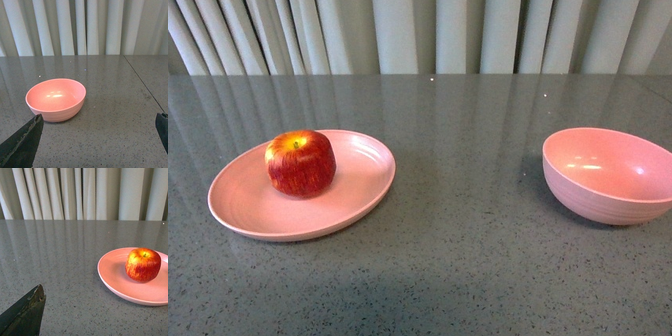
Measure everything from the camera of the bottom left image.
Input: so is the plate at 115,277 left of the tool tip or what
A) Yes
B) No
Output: B)
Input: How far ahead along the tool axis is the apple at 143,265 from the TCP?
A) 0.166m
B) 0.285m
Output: A)
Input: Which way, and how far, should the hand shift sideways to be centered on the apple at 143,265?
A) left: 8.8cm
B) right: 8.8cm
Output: B)
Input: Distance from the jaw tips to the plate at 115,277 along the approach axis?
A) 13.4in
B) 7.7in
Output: B)
